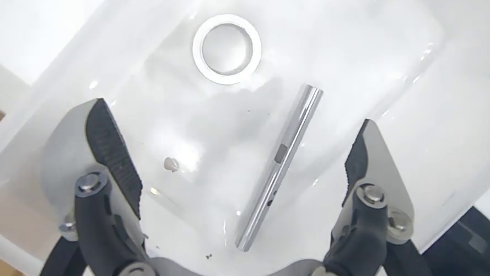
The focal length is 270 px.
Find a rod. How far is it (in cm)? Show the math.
Pixel: (279, 164)
Opposite edges: (241, 249), (314, 86)
Size in the image = sqrt((314 - 241)^2 + (249 - 86)^2) = 179 px
True size: about 15.7 cm
Distance from the camera = focal length * true size / size in the image = 270 * 15.7 / 179 = 23.7 cm
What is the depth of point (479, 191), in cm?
25.3
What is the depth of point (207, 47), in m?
0.203
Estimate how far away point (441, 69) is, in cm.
21.9
